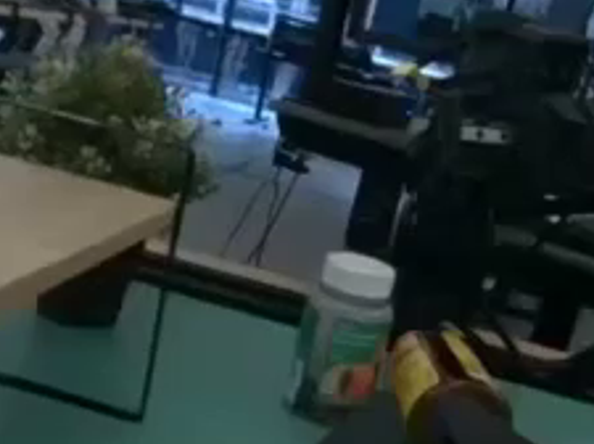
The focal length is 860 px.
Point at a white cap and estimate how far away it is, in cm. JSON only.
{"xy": [360, 276], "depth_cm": 59.8}
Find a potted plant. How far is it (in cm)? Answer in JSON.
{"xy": [83, 117], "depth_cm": 58.7}
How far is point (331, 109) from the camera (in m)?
1.350
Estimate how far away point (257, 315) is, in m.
0.789
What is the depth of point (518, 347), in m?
0.841
